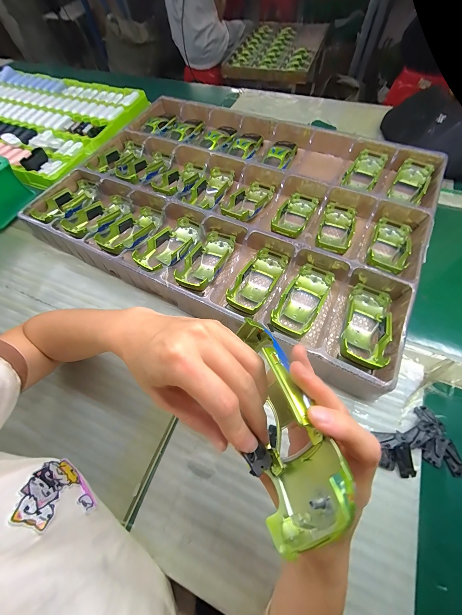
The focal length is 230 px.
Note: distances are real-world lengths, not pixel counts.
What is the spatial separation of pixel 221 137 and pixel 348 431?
602mm

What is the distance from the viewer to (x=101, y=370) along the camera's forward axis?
32.4 cm

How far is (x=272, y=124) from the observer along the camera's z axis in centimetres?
50.2

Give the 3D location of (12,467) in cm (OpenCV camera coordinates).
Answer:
(-17.9, 13.1, 18.6)

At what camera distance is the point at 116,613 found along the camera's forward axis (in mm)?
162

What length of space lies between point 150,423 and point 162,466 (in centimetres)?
5.1

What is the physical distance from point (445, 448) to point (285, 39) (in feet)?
6.664

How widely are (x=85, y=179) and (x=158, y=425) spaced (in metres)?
0.502

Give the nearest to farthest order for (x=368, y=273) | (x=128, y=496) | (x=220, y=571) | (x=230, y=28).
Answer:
1. (x=220, y=571)
2. (x=128, y=496)
3. (x=368, y=273)
4. (x=230, y=28)

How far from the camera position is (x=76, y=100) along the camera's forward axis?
0.639m

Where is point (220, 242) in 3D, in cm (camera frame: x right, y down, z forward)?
(-1.8, -11.6, 40.6)

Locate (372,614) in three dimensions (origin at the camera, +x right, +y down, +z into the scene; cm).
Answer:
(13.1, 28.5, 21.0)

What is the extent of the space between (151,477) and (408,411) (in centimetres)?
32.1

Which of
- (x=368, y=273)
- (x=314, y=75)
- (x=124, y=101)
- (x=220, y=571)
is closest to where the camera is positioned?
(x=220, y=571)

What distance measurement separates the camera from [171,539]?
241mm

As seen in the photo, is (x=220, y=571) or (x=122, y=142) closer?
(x=220, y=571)

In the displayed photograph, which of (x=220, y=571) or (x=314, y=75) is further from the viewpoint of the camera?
(x=314, y=75)

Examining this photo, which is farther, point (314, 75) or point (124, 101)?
point (314, 75)

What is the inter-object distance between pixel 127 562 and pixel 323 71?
2.472 metres

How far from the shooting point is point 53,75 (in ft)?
2.318

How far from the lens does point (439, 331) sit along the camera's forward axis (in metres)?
0.492

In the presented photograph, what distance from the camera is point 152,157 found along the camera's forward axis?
51.5 centimetres

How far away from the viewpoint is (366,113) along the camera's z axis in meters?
0.544
